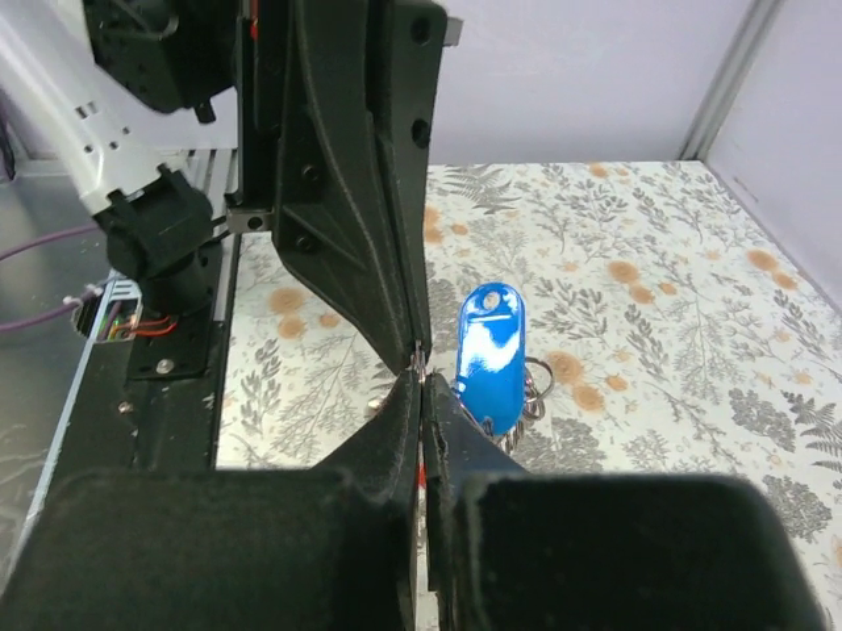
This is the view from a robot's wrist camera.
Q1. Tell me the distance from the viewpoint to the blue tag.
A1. 158 mm

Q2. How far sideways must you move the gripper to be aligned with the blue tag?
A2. 21 mm right

